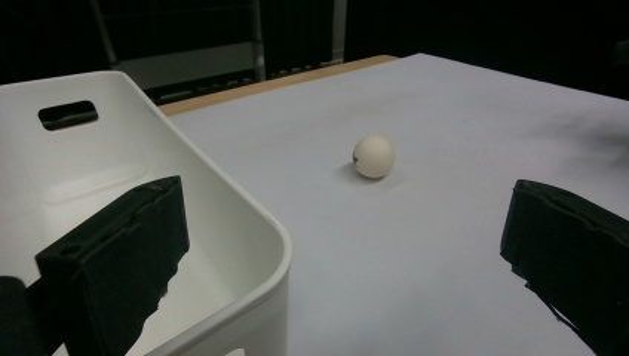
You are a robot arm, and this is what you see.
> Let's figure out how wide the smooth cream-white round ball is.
around 37 millimeters
